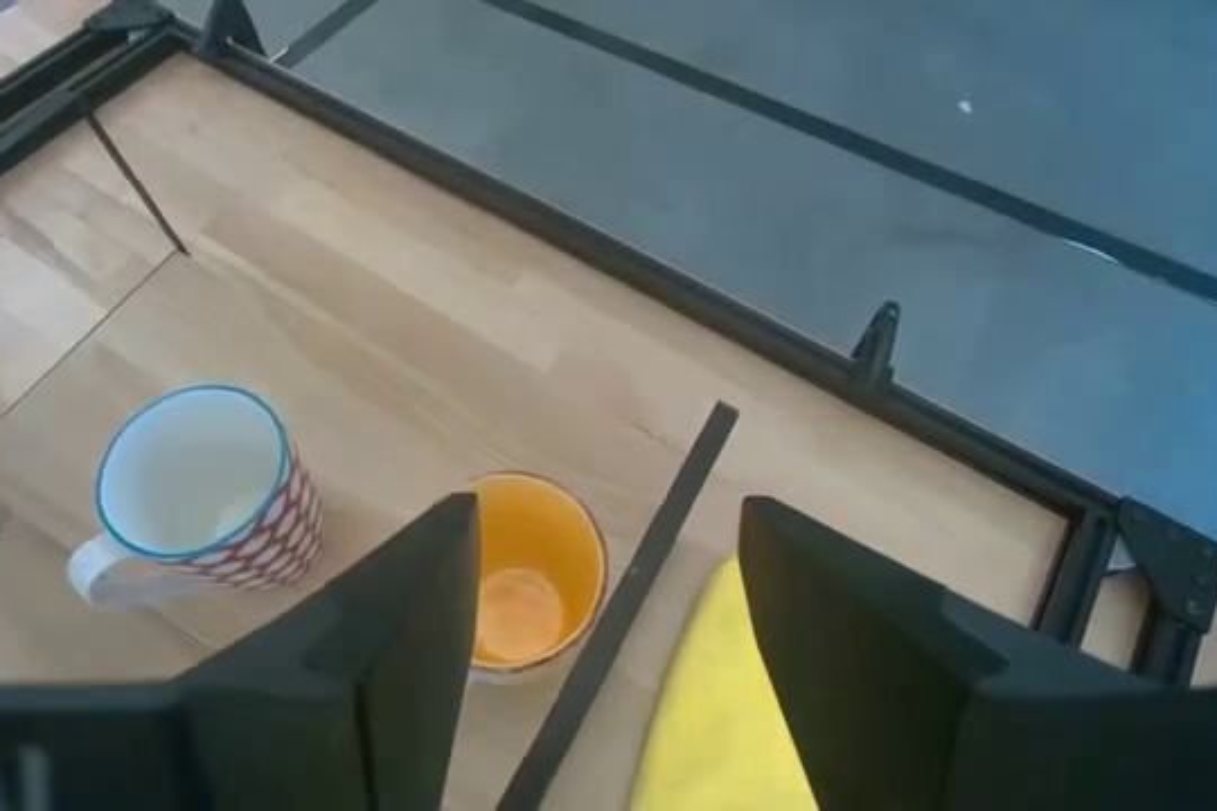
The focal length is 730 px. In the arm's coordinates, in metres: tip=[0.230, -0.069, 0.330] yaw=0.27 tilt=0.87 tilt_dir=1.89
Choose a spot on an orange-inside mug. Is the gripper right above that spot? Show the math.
Orange-inside mug: pixel (542, 541)
Where the gripper would land: (615, 738)
Gap right in the picture: about -0.034 m
Gap up in the picture: about 0.082 m
Picture right, in the arm's axes = (cos(yaw), sin(yaw)) = (cos(0.27), sin(0.27)) = (0.964, 0.267)
Picture up, in the arm's axes = (-sin(yaw), cos(yaw)) = (-0.267, 0.964)
Move = gap right * picture right + gap up * picture up = -0.034 * (0.964, 0.267) + 0.082 * (-0.267, 0.964) = (-0.055, 0.070) m
Goal = tip + move = (0.230, -0.069) + (-0.055, 0.070) = (0.175, 0.001) m
Distance to move = sqrt((-0.055)^2 + 0.070^2) = 0.089 m
Lined up (within 0.02 m)? 0.089 >= 0.02, so no
